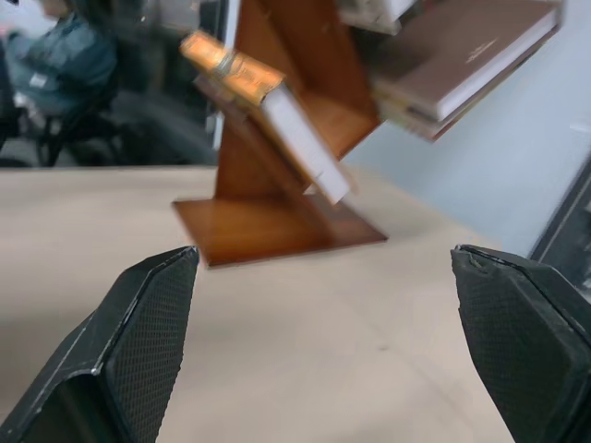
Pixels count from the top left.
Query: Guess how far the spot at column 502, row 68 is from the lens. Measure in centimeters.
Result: The depth is 37.9 cm.
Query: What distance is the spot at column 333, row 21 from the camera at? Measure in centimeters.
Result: It's roughly 40.4 cm from the lens.
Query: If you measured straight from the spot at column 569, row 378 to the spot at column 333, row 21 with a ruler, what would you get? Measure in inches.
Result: Straight line: 16.8 in.
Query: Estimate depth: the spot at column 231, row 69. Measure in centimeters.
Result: 38.7 cm from the camera.
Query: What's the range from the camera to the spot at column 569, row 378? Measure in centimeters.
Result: The camera is 5.8 cm from the spot at column 569, row 378.
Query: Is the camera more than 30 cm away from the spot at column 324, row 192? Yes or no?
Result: Yes.
